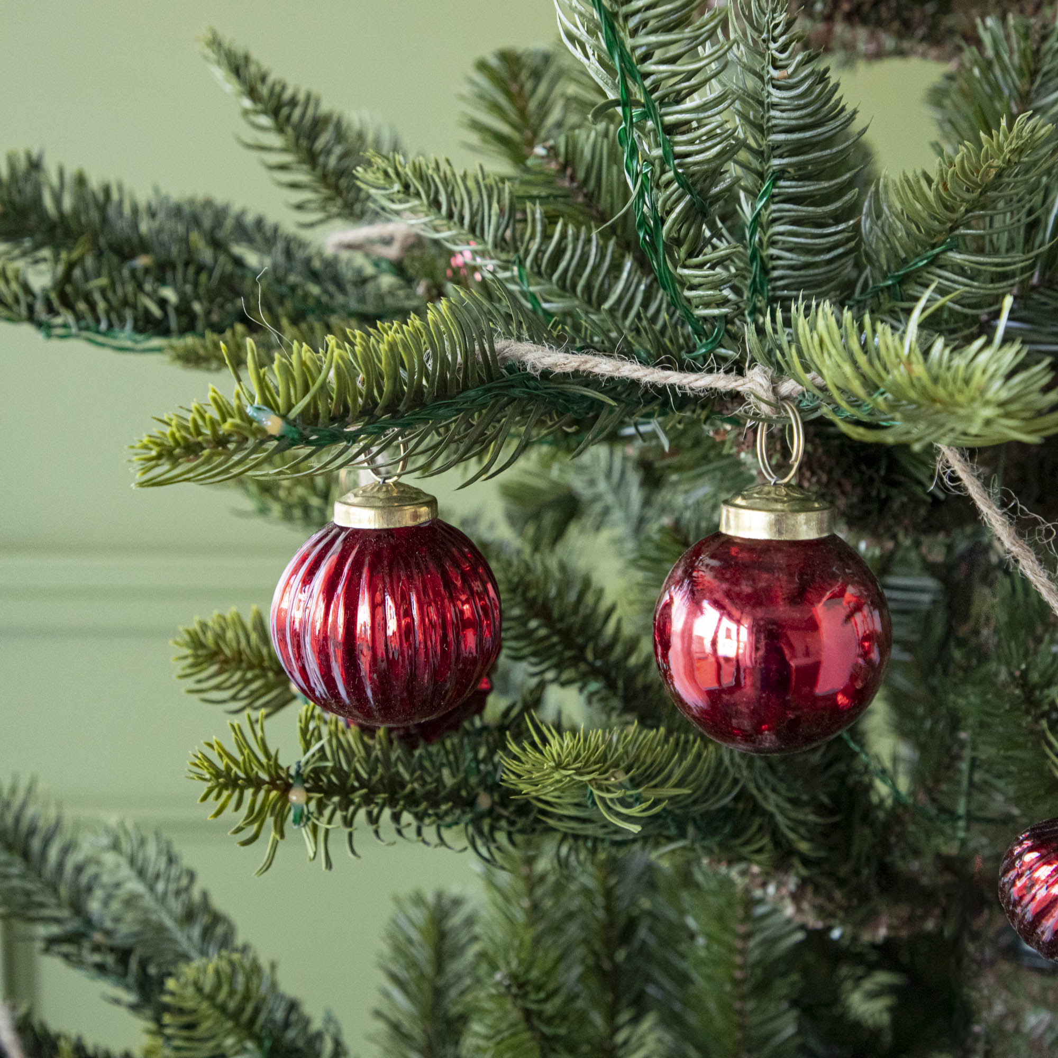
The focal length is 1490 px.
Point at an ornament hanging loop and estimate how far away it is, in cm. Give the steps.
Location: (793, 446)
Opposite edges: (772, 483), (792, 403)
Span in the image = sqrt((792 - 772)**2 + (483 - 403)**2) = 82 px
True span ~ 1.6 cm
Depth = focal length * true span / span in the image = 1490 * 1.6 / 82 = 29.1 cm
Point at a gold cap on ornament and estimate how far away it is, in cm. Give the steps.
Location: (776, 514)
Opposite edges: (720, 512), (832, 515)
Span in the image = sqrt((832 - 720)**2 + (515 - 512)**2) = 112 px
True span ~ 2.2 cm
Depth = focal length * true span / span in the image = 1490 * 2.2 / 112 = 29.3 cm
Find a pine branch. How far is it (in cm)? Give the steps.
Location: (387, 405)
Opposite edges: (133, 447), (649, 397)
Span in the image = sqrt((649 - 133)**2 + (447 - 397)**2) = 518 px
True span ~ 9.5 cm
Depth = focal length * true span / span in the image = 1490 * 9.5 / 518 = 27.3 cm
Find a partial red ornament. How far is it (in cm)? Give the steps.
Location: (772, 626)
Opposite edges: (768, 751), (776, 484)
Span in the image = sqrt((776 - 768)**2 + (751 - 484)**2) = 267 px
True span ~ 5.2 cm
Depth = focal length * true span / span in the image = 1490 * 5.2 / 267 = 29.0 cm
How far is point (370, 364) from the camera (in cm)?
26.4
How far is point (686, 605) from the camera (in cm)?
29.2
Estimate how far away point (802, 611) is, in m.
0.283
